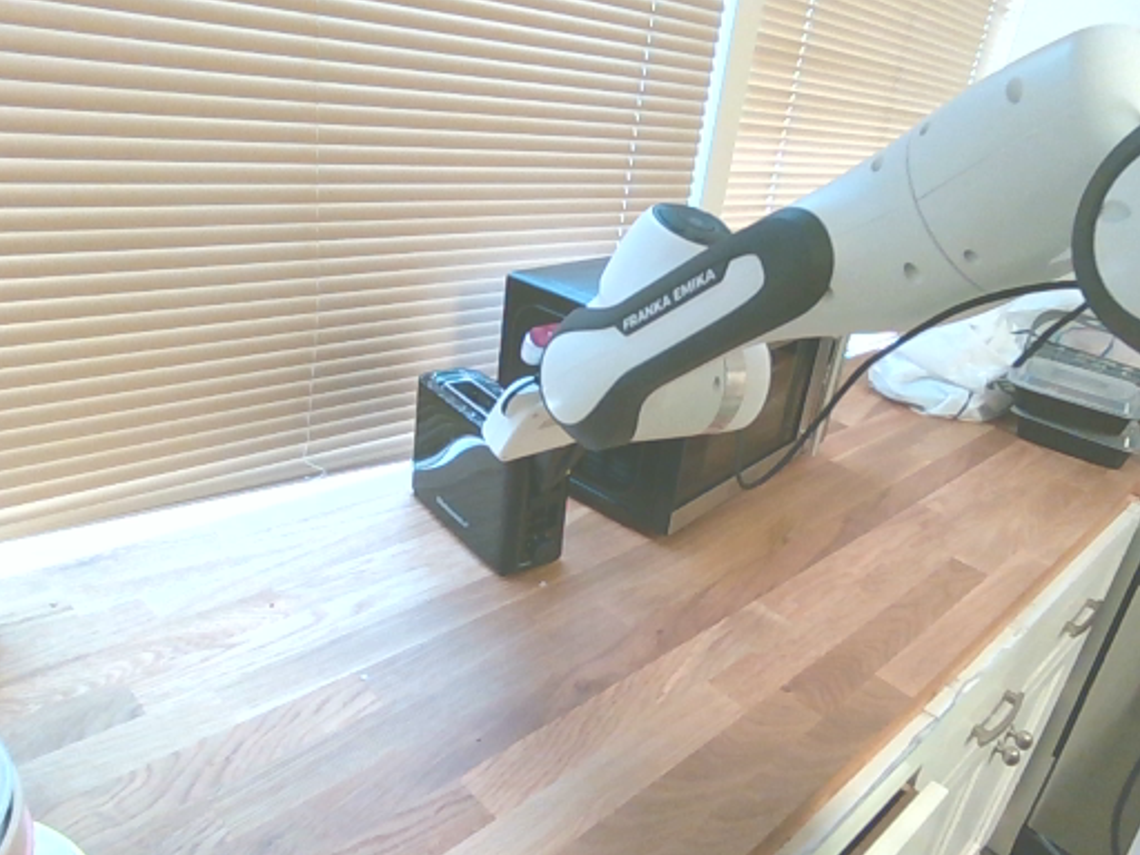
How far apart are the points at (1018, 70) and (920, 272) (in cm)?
10.3
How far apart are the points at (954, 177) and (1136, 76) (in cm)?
8.3
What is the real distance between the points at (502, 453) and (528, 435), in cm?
2.8
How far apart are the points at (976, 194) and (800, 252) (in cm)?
9.3
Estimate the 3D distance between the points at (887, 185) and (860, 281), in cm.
5.1
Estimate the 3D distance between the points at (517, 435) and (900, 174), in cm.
40.0
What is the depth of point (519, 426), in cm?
74.3
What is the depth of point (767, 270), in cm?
48.9
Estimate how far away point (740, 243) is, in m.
0.503
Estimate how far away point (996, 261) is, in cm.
44.0
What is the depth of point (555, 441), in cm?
80.3
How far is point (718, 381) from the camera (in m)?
0.638
